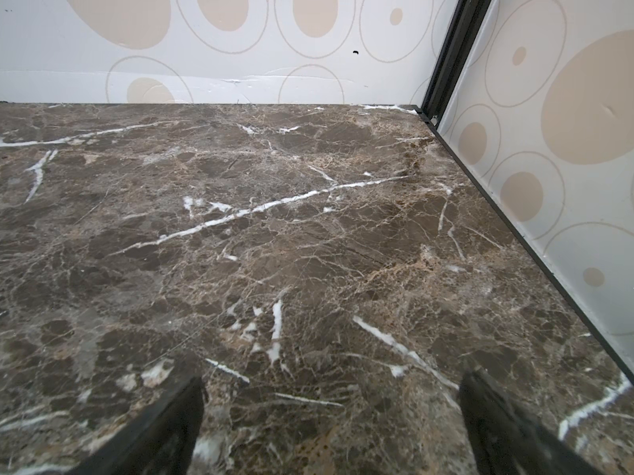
The distance from the camera to the point at (x=271, y=136) minus the distance to the point at (x=142, y=220) comes out to 0.090 m.
Straight-line distance, the point at (x=415, y=434) to the point at (x=72, y=122): 0.421 m.
From the camera, the point at (x=415, y=434) is more distant than the point at (x=521, y=420) by 0.082 m.
The point at (x=422, y=162) has a depth from the camera of 0.311 m.
The distance from the camera to the point at (x=71, y=173) is 0.257 m.
The distance between the camera and the point at (x=72, y=122) comes out to 0.306 m.
Measured in 3D, the distance from the point at (x=271, y=136) to the point at (x=521, y=420) is 0.316 m.
